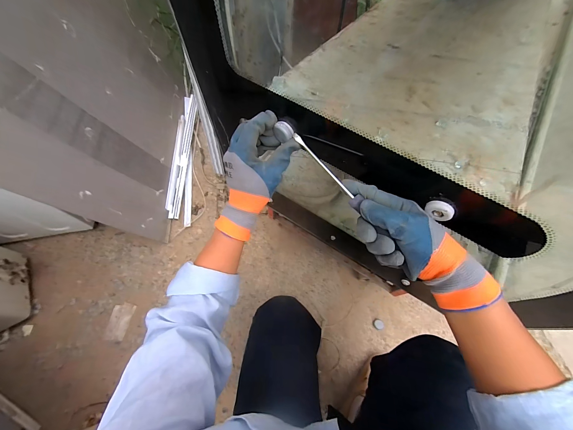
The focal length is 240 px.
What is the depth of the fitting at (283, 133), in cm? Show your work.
Edge pixels: (276, 122), (290, 140)
True size ≈ 3.2 cm
Size in pixels = √((290 - 276)² + (140 - 122)²) = 23 px
Distance from the camera = focal length · true size / size in pixels = 240 · 3.2 / 23 = 33.4 cm
